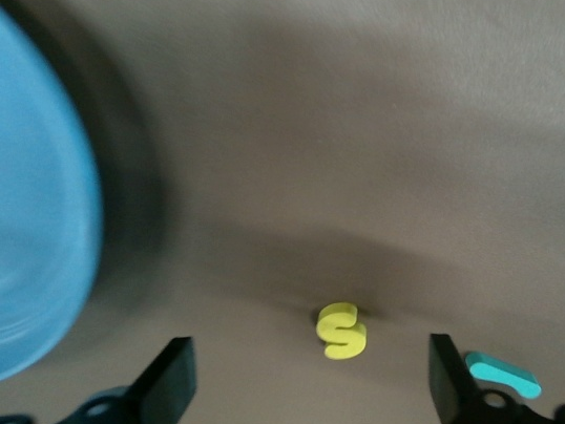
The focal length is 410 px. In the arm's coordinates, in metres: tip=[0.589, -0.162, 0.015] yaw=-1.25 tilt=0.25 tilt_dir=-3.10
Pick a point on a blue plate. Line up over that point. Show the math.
Blue plate: at (42, 238)
Going straight down, the gripper lands at: (320, 308)
Offset right in the image ~ -0.126 m
Offset up in the image ~ 0.034 m
Image right, in the arm's axes = (cos(yaw), sin(yaw)) = (cos(-1.25), sin(-1.25)) = (0.315, -0.949)
Image up, in the arm's axes = (-sin(yaw), cos(yaw)) = (0.949, 0.315)
Move = offset right * image right + offset up * image up = -0.126 * (0.315, -0.949) + 0.034 * (0.949, 0.315) = (-0.007, 0.130) m
Goal = tip + move = (0.589, -0.162) + (-0.007, 0.130) = (0.582, -0.032) m
Length of the move = sqrt((-0.007)**2 + 0.130**2) = 0.130 m
Lined up before the move (within 0.02 m)? 0.130 >= 0.02, so no
